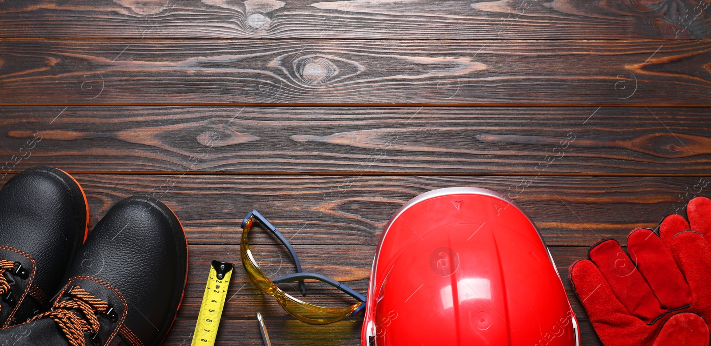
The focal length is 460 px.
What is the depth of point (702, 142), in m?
0.515
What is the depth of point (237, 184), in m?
0.507
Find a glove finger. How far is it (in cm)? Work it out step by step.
Position in the image: (625, 280)
Endpoints: (598, 244), (655, 320)
Apparent size = √((655 - 598)² + (320 - 244)²) = 95 px
Actual size ≈ 10.1 cm
Depth = focal length · actual size / apparent size = 460 · 10.1 / 95 = 48.9 cm
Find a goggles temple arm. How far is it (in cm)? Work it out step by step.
Position in the image: (323, 280)
Endpoints: (272, 280), (367, 298)
Apparent size = √((367 - 272)² + (298 - 280)²) = 97 px
Actual size ≈ 9.7 cm
Depth = focal length · actual size / apparent size = 460 · 9.7 / 97 = 46.0 cm
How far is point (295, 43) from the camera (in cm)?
53.2
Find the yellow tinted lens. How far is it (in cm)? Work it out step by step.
Position in the image: (282, 296)
Endpoints: (240, 252), (330, 323)
Apparent size = √((330 - 240)² + (323 - 252)²) = 115 px
Actual size ≈ 11.3 cm
Depth = focal length · actual size / apparent size = 460 · 11.3 / 115 = 45.2 cm
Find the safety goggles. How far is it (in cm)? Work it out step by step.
Position in the image: (299, 277)
Endpoints: (242, 239), (342, 318)
Apparent size = √((342 - 242)² + (318 - 239)²) = 127 px
Actual size ≈ 12.6 cm
Depth = focal length · actual size / apparent size = 460 · 12.6 / 127 = 45.6 cm
